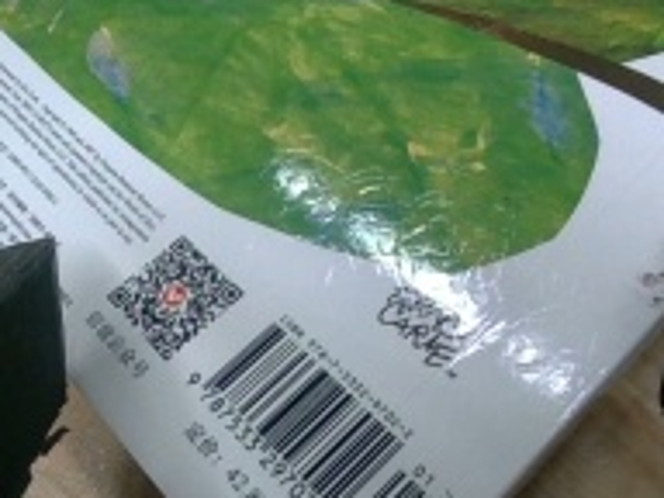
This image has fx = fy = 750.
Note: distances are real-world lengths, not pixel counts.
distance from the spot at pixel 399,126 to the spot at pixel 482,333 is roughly 31mm
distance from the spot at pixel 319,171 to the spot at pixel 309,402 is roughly 33mm
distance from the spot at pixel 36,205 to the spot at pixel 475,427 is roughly 77mm
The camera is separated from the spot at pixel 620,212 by 101mm.
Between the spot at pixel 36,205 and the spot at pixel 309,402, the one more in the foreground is the spot at pixel 309,402.
